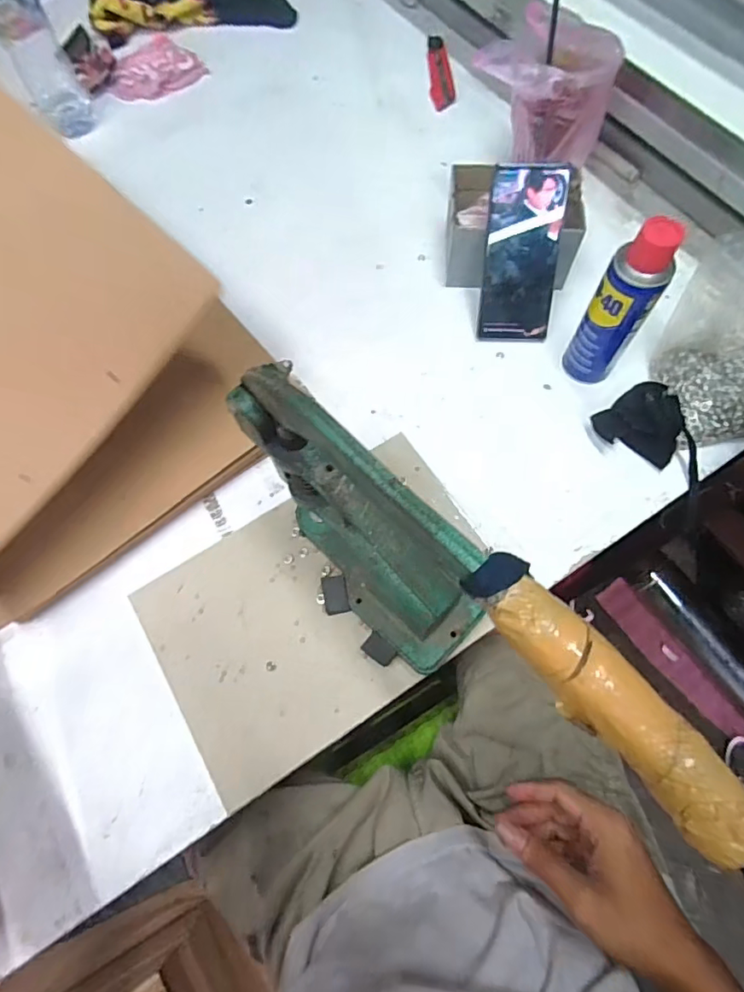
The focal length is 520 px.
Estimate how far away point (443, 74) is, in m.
0.733
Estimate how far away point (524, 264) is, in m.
0.531
